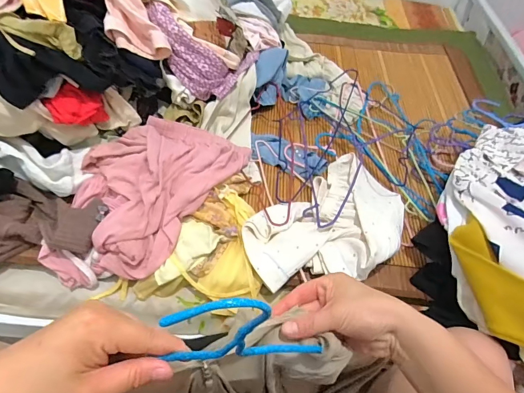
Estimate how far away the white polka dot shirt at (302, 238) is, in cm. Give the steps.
Edge pixels: (264, 284), (397, 194)
Physical span ≈ 27.4 cm
Span in the image = √((397 - 264)² + (284 - 194)²) = 161 px
Focal length ≈ 350 px
Depth = focal length × physical span / span in the image = 350 × 27.4 / 161 = 59.6 cm
